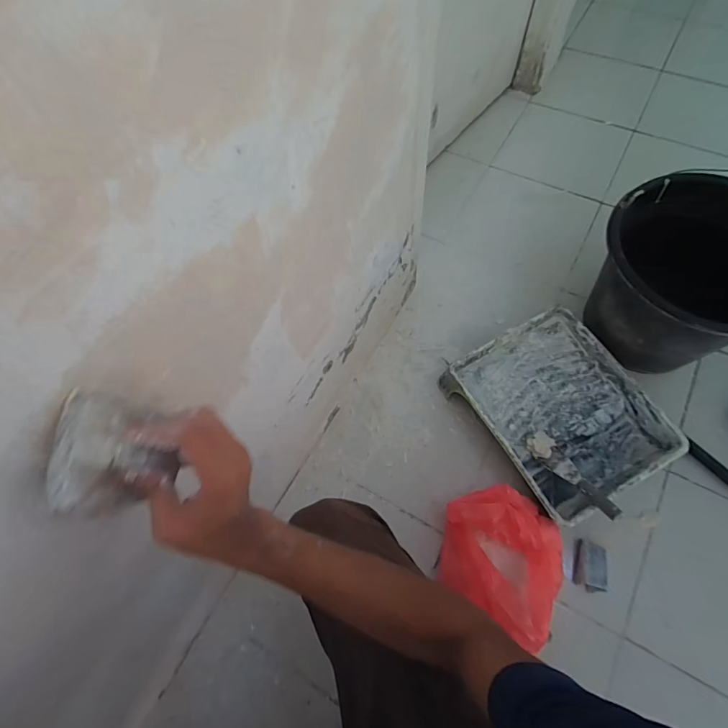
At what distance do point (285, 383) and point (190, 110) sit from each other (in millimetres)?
395

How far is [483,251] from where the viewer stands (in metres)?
1.049

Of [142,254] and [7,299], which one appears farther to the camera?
[142,254]

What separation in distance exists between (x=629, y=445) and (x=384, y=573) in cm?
62.7

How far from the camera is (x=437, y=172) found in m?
1.136

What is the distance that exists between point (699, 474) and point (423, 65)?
2.690 feet

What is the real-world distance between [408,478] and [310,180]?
567mm

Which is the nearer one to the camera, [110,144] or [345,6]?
[110,144]

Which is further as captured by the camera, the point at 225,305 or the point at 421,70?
the point at 421,70

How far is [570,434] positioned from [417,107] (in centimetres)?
62.0

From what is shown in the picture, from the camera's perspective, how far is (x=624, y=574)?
717mm

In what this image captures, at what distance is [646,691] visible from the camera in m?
0.650

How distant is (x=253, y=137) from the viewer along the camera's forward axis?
340mm

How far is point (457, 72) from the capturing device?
1.019m

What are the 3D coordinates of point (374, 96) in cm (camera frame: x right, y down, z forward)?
(1.1, -29.0, 46.9)

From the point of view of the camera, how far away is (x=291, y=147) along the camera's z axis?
15.22 inches

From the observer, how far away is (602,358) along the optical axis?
0.835m

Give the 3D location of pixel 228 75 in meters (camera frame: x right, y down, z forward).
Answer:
(-0.092, -0.195, 0.293)

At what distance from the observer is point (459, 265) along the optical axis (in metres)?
1.055

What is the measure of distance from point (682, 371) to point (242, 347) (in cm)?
88.9

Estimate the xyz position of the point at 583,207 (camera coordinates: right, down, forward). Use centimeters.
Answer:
(54.6, -38.9, 107.6)

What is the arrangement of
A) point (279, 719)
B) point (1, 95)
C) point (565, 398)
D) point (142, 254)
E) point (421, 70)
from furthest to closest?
point (565, 398) → point (279, 719) → point (421, 70) → point (142, 254) → point (1, 95)

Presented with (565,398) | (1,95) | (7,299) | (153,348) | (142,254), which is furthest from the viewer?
(565,398)
